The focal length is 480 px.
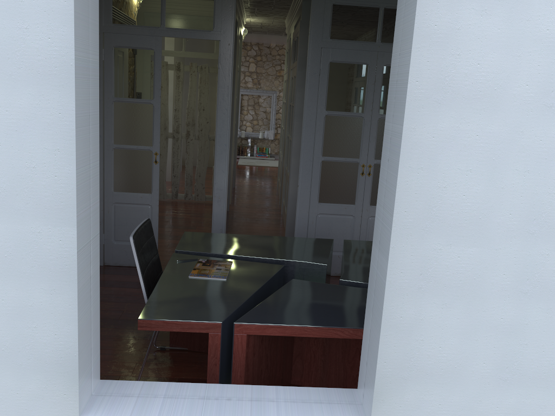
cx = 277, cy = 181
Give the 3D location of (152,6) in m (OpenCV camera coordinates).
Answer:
(-1.11, -1.55, 4.25)

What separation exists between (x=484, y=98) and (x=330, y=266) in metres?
2.22

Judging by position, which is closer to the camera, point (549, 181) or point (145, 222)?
point (549, 181)

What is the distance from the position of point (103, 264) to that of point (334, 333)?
3060mm

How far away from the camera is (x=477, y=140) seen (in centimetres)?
163

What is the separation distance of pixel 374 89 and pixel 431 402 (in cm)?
315

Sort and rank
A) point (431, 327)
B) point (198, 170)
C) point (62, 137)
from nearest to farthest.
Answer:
point (62, 137) → point (431, 327) → point (198, 170)

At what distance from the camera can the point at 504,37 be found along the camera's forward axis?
1.58 metres

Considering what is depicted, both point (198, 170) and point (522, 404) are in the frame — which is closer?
point (522, 404)

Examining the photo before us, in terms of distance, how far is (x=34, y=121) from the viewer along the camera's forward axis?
1.57 m

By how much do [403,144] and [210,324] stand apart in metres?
1.28

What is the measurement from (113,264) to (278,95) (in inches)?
346

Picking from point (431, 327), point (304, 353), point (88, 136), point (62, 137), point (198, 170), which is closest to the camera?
point (88, 136)

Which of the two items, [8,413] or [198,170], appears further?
[198,170]

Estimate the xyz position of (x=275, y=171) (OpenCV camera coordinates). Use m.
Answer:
(-0.04, -0.22, 10.91)

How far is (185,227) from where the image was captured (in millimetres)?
6108

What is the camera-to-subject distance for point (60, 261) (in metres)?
1.66

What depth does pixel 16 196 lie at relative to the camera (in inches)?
63.5

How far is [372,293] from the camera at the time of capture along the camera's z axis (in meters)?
1.65

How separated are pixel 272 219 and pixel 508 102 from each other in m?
5.29

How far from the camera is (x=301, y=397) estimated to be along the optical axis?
172cm

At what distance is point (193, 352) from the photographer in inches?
127

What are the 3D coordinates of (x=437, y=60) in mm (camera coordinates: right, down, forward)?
(526, -398, 1581)
